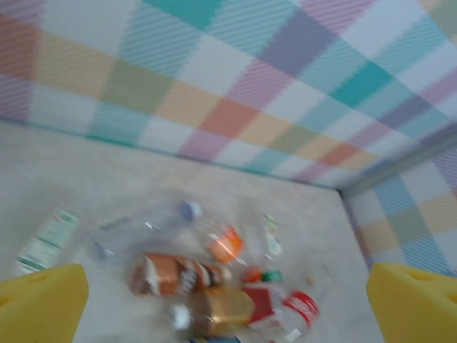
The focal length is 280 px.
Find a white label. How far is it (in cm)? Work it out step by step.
Pixel: (38, 255)
Opposite edges: (37, 232), (60, 251)
Span in the image = sqrt((60 - 37)^2 + (251 - 232)^2) = 30 px
Physical span: about 3.4 cm
Depth = focal length * physical span / span in the image = 280 * 3.4 / 30 = 31.7 cm
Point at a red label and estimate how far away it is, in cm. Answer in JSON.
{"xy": [298, 301], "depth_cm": 49.5}
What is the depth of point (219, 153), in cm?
61.8
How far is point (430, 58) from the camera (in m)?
0.473
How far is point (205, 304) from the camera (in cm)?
39.1
